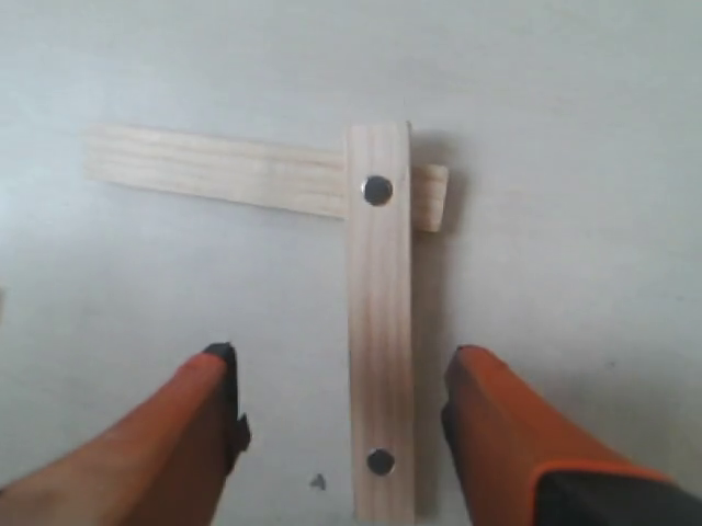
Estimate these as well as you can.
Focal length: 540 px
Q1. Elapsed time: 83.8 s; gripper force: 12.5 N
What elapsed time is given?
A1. 83.8 s

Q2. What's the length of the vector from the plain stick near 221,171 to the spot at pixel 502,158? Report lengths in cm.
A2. 8.0 cm

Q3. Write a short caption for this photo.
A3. Two wooden strips between gripper fingers

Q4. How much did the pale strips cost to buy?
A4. The photo can't tell us that.

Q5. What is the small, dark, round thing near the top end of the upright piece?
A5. It looks like a metal fastener, such as a rivet or screw head, or a small round magnet.

